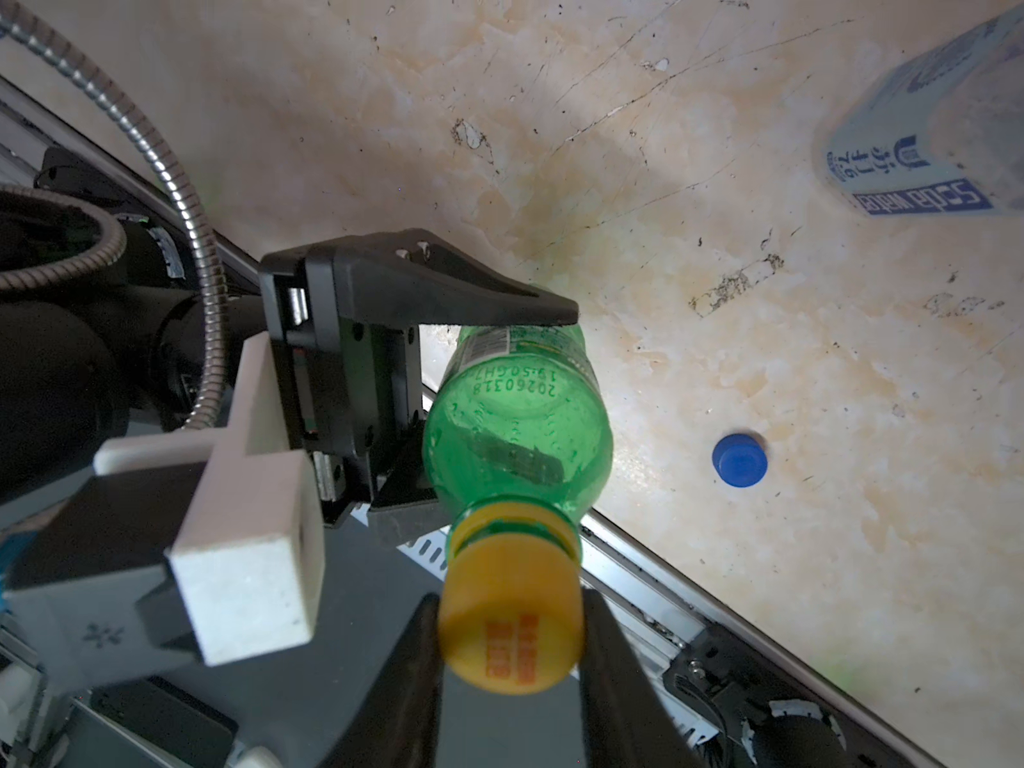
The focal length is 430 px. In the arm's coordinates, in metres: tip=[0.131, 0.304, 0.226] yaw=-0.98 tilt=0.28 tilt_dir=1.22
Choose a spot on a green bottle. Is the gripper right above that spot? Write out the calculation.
Green bottle: pixel (518, 441)
Spot straight below the gripper: (515, 623)
Gap right in the picture ≈ -0.004 m
Gap up in the picture ≈ 0.029 m
Picture right, in the arm's axes = (cos(yaw), sin(yaw)) = (cos(-0.98), sin(-0.98)) = (0.557, -0.830)
Picture up, in the arm's axes = (-sin(yaw), cos(yaw)) = (0.830, 0.557)
Move = gap right · picture right + gap up · picture up = -0.004 · (0.557, -0.830) + 0.029 · (0.830, 0.557) = (0.022, 0.019) m
Goal = tip + move = (0.131, 0.304) + (0.022, 0.019) = (0.153, 0.323) m
Length of the move = √(0.022² + 0.019²) = 0.029 m
Lined up (within 0.02 m)? 0.029 ≥ 0.02, so no
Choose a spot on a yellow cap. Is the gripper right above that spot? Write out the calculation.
Yellow cap: pixel (510, 619)
Spot straight below the gripper: (515, 623)
Gap right in the picture ≈ 0.001 m
Gap up in the picture ≈ 0.015 m
Picture right, in the arm's axes = (cos(yaw), sin(yaw)) = (cos(-0.98), sin(-0.98)) = (0.557, -0.830)
Picture up, in the arm's axes = (-sin(yaw), cos(yaw)) = (0.830, 0.557)
Move = gap right · picture right + gap up · picture up = 0.001 · (0.557, -0.830) + 0.015 · (0.830, 0.557) = (0.013, 0.008) m
Goal = tip + move = (0.131, 0.304) + (0.013, 0.008) = (0.144, 0.312) m
Length of the move = √(0.013² + 0.008²) = 0.015 m
Lined up (within 0.02 m)? 0.015 < 0.02, so yes
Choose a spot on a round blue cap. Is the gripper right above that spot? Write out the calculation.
Round blue cap: pixel (740, 462)
Spot straight below the gripper: (515, 623)
Gap right in the picture ≈ 0.118 m
Gap up in the picture ≈ -0.045 m, after correcting for the viewing angle (in raw pixels, the point is above the landing spot)
Picture right, in the arm's axes = (cos(yaw), sin(yaw)) = (cos(-0.98), sin(-0.98)) = (0.557, -0.830)
Picture up, in the arm's axes = (-sin(yaw), cos(yaw)) = (0.830, 0.557)
Move = gap right · picture right + gap up · picture up = 0.118 · (0.557, -0.830) + (-0.045) · (0.830, 0.557) = (0.028, -0.123) m
Goal = tip + move = (0.131, 0.304) + (0.028, -0.123) = (0.159, 0.181) m
Length of the move = √(0.028² + (-0.123)²) = 0.126 m
Lined up (within 0.02 m)? 0.126 ≥ 0.02, so no
